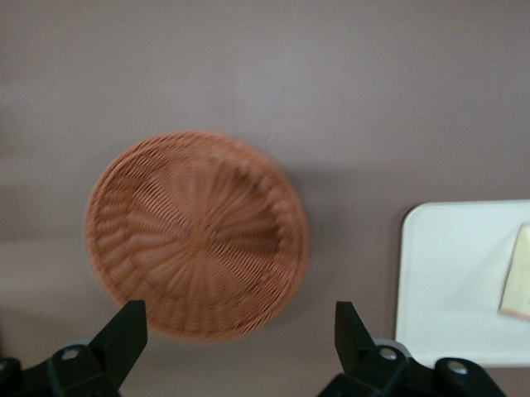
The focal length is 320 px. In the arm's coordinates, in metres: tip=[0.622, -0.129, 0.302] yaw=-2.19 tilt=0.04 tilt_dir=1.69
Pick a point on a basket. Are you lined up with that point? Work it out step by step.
Basket: at (197, 236)
Going straight down, the gripper lands at: (263, 201)
Gap right in the image: about -0.098 m
Gap up in the image: about -0.054 m
Image right, in the arm's axes = (cos(yaw), sin(yaw)) = (cos(-2.19), sin(-2.19)) = (-0.580, -0.814)
Image up, in the arm's axes = (-sin(yaw), cos(yaw)) = (0.814, -0.580)
Move = gap right * image right + gap up * image up = -0.098 * (-0.580, -0.814) + (-0.054) * (0.814, -0.580) = (0.013, 0.111) m
New position = tip + move = (0.622, -0.129) + (0.013, 0.111) = (0.635, -0.018) m
Length of the move = sqrt(0.013^2 + 0.111^2) = 0.112 m
Lined up (within 0.02 m)? 0.112 >= 0.02, so no
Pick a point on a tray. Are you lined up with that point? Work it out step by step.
Tray: at (447, 281)
Going straight down, the gripper lands at: (263, 201)
Gap right in the image: about 0.273 m
Gap up in the image: about -0.130 m
Image right, in the arm's axes = (cos(yaw), sin(yaw)) = (cos(-2.19), sin(-2.19)) = (-0.580, -0.814)
Image up, in the arm's axes = (-sin(yaw), cos(yaw)) = (0.814, -0.580)
Move = gap right * image right + gap up * image up = 0.273 * (-0.580, -0.814) + (-0.130) * (0.814, -0.580) = (-0.264, -0.147) m
New position = tip + move = (0.622, -0.129) + (-0.264, -0.147) = (0.358, -0.276) m
Length of the move = sqrt((-0.264)^2 + (-0.147)^2) = 0.302 m
Lined up (within 0.02 m)? 0.302 >= 0.02, so no
